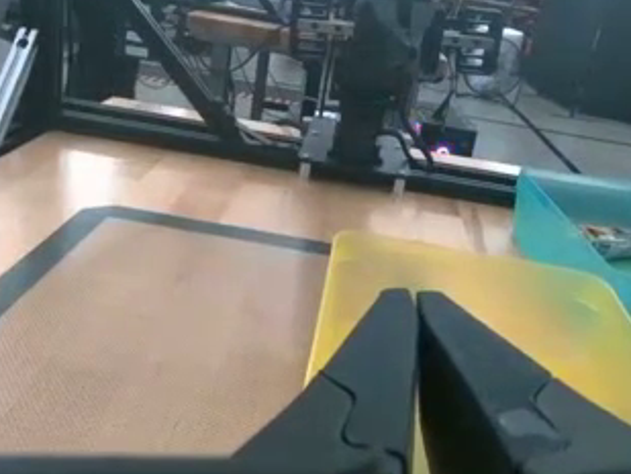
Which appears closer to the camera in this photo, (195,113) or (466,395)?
(466,395)

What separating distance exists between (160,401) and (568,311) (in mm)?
273

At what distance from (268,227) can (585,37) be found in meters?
4.922

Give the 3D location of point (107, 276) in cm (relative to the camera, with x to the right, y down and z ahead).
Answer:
(-14.9, 2.8, 48.5)

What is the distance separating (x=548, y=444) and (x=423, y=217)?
0.645 metres

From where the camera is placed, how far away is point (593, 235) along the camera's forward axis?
64.2 cm

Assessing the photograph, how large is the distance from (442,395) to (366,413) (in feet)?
0.071

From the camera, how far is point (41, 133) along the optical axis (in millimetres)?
762

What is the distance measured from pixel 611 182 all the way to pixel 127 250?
1.688 ft

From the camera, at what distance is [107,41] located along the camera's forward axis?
2.612ft

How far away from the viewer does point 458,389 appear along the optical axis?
0.247 feet

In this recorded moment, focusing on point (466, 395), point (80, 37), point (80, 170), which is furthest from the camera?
point (80, 37)

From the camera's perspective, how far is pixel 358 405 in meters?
0.066

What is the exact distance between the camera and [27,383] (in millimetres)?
369

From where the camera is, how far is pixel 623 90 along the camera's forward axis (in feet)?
15.720

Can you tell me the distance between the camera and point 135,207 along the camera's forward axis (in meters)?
0.609

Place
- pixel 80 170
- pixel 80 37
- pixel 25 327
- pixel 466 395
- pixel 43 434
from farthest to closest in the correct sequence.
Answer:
pixel 80 37 > pixel 80 170 > pixel 25 327 > pixel 43 434 > pixel 466 395

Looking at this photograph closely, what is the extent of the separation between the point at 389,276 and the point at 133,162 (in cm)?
38.2

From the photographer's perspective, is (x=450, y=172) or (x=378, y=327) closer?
(x=378, y=327)

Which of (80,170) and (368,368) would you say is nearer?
(368,368)

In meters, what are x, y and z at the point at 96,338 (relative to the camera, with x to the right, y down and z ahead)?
(-0.134, 0.062, 0.416)

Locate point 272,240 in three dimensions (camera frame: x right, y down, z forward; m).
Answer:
(-0.037, 0.002, 0.586)

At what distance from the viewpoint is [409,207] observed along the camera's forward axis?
2.346 ft
